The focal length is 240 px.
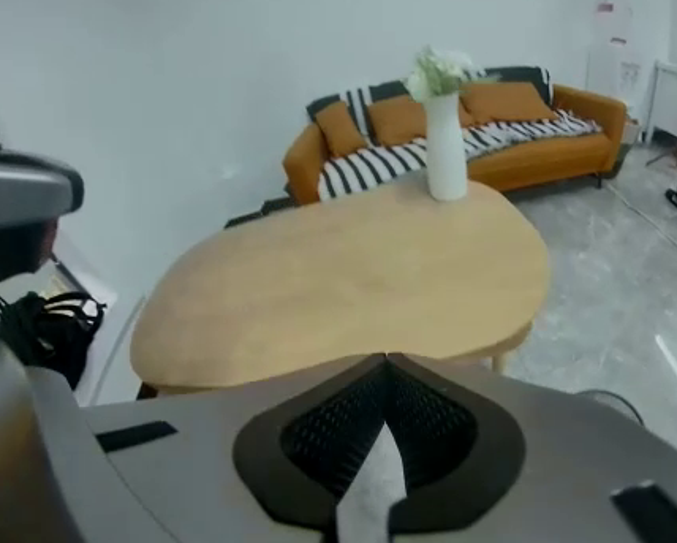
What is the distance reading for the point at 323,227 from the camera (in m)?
0.58

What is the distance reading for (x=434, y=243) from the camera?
0.42m

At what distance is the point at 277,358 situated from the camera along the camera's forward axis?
1.233ft

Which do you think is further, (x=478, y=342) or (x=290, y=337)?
(x=290, y=337)

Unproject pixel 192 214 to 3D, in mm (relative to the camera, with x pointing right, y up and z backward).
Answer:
(-906, 320, -1374)

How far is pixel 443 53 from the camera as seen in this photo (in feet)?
0.92

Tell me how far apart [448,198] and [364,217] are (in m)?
0.20

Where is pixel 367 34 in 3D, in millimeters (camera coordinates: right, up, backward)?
(91, 1250, -899)

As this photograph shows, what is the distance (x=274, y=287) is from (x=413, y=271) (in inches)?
10.86

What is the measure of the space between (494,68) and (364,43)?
0.80 meters

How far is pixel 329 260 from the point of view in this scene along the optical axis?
48.7 cm

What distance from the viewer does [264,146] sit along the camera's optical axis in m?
1.40

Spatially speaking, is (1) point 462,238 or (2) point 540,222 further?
(2) point 540,222

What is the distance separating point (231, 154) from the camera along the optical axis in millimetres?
1437

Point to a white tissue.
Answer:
[363, 504]

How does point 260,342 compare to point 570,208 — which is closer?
point 260,342

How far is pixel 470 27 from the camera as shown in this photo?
77.0cm

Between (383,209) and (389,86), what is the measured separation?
1.03 m
